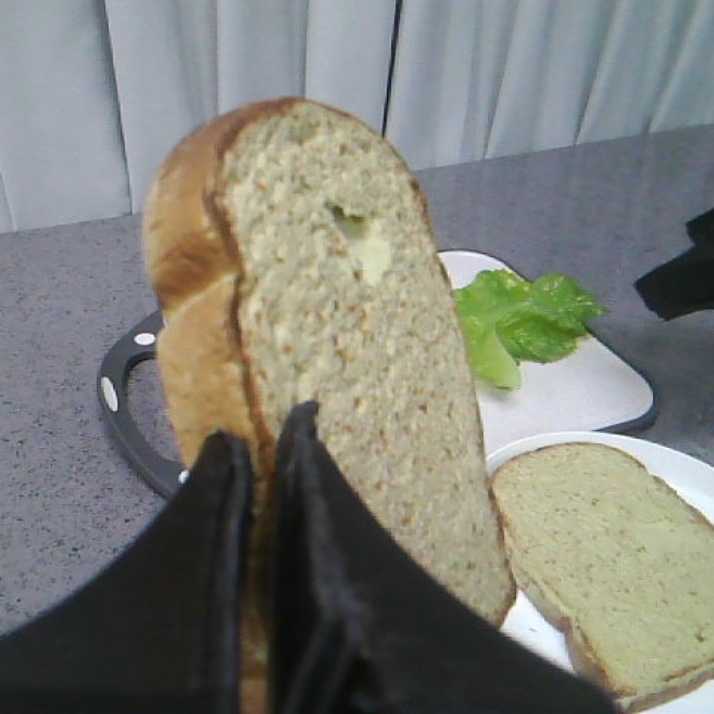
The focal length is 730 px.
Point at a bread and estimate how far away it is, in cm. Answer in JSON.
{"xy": [622, 565], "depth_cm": 36.1}
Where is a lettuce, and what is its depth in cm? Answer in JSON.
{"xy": [513, 319], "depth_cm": 53.4}
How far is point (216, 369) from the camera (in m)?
0.113
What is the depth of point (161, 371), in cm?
12.2
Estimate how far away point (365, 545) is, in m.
0.080
